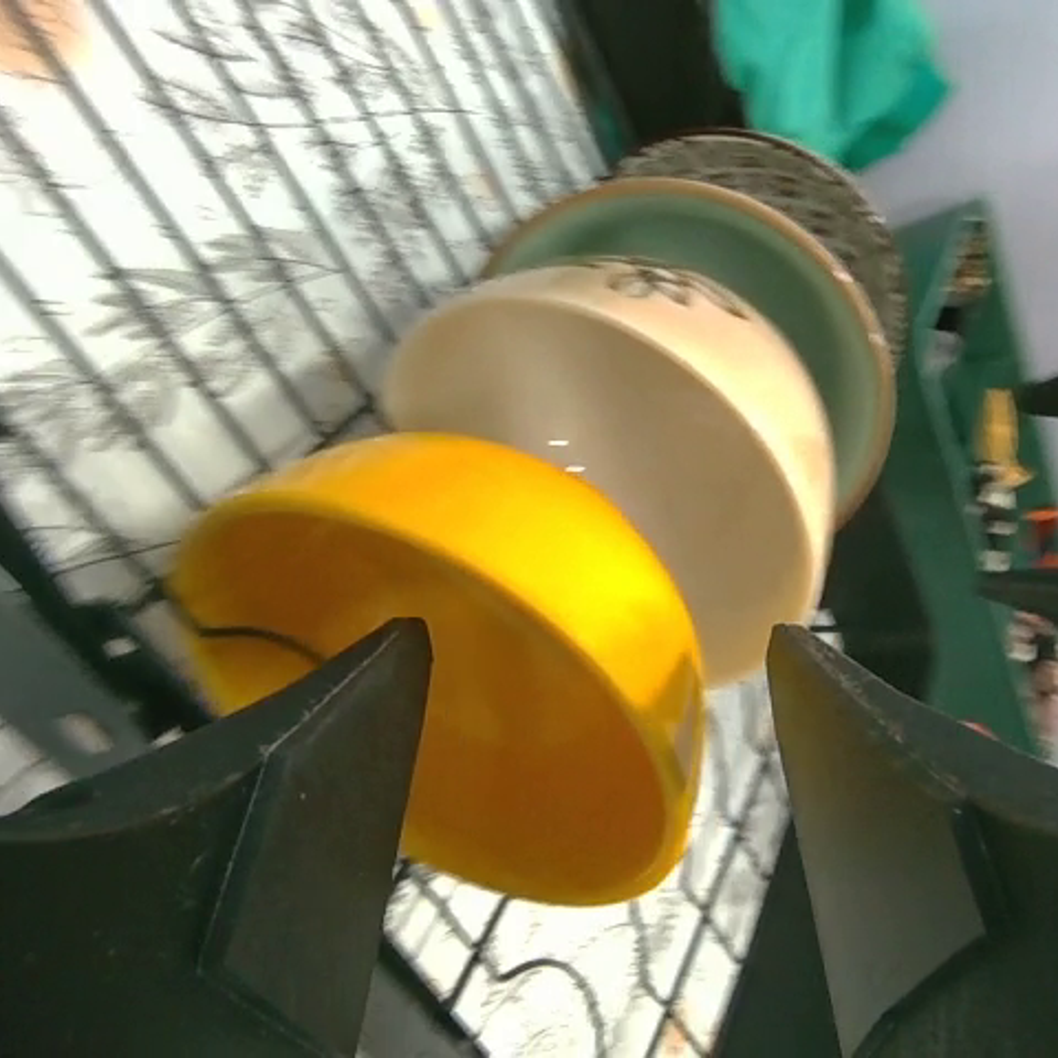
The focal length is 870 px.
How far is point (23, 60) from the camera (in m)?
0.179
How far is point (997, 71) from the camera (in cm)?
52.7
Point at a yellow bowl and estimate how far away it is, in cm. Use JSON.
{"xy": [556, 781], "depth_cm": 18.5}
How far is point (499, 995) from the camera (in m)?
0.231
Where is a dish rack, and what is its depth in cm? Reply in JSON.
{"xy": [31, 560], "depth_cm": 16.6}
